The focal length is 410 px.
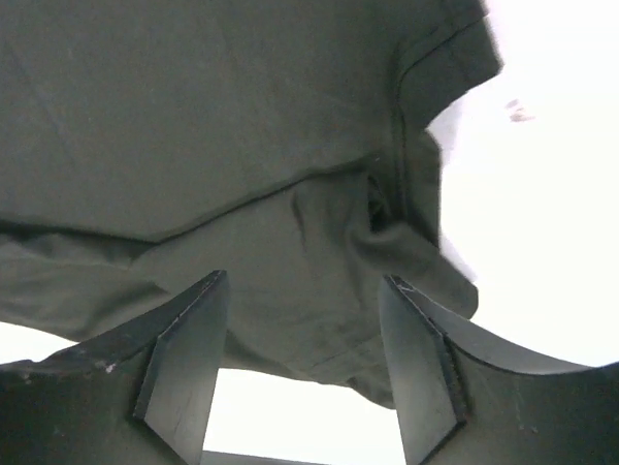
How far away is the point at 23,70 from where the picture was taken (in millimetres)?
193

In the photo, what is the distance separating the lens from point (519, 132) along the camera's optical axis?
155 millimetres

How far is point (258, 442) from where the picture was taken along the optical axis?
40.7 centimetres

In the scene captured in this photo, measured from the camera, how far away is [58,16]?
0.561 ft

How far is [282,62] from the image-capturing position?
0.160 metres

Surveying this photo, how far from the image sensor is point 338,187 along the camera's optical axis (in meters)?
0.187

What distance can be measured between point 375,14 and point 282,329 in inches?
7.36

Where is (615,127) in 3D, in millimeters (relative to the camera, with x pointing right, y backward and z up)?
(111, -144, 38)

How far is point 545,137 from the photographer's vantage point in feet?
0.502

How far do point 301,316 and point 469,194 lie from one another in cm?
12.6

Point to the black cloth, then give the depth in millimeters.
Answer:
[242,138], 188 millimeters

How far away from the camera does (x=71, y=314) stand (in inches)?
13.16

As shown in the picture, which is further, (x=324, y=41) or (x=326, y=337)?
(x=326, y=337)

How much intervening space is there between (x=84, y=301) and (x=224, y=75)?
0.235 m

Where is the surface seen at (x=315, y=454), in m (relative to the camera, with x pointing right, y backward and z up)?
(0.005, -0.388, -0.212)

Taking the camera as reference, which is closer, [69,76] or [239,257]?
[69,76]

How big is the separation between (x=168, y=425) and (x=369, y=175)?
0.421 ft

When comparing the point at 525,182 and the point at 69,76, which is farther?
the point at 69,76
